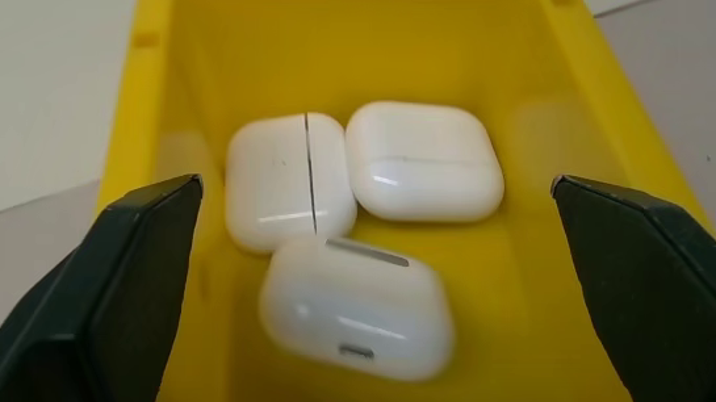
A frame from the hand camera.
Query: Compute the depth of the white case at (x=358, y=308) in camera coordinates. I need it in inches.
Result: The depth is 5.3 in.
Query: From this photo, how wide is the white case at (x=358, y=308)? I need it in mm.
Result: Maybe 34 mm.
